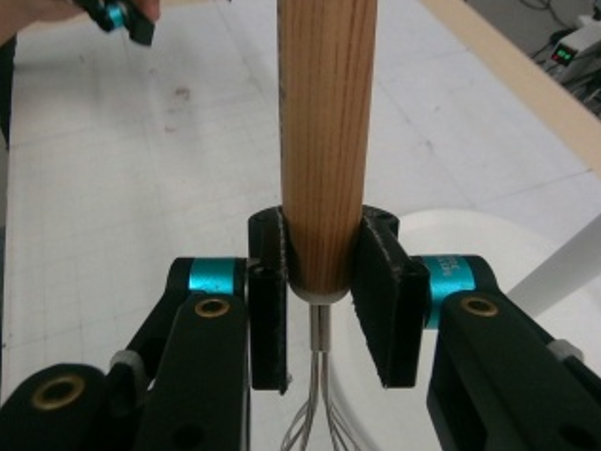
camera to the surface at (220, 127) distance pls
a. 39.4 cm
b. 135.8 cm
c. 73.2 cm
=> a. 39.4 cm
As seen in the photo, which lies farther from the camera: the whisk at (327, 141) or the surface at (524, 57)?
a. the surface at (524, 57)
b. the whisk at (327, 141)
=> a. the surface at (524, 57)
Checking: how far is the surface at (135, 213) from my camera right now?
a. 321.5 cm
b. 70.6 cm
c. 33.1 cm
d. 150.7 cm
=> c. 33.1 cm
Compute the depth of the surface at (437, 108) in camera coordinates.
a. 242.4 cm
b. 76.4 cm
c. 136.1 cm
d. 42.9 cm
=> d. 42.9 cm
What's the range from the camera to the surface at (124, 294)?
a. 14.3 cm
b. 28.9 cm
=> b. 28.9 cm
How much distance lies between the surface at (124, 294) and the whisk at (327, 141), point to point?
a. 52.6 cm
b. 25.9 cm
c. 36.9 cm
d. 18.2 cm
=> b. 25.9 cm
